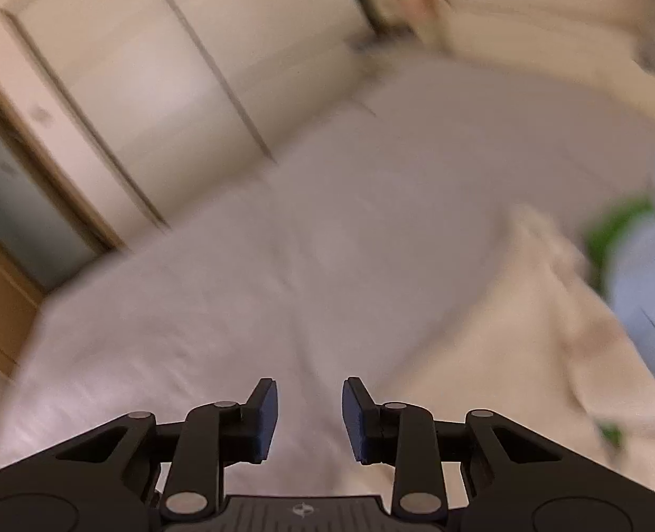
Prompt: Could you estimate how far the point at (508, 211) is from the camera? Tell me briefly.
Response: About 530 millimetres from the camera.

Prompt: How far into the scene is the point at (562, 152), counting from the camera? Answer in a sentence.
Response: I'd estimate 572 millimetres.

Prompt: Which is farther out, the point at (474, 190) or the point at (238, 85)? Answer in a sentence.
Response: The farther one is the point at (238, 85).

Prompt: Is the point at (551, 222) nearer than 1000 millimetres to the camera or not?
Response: yep

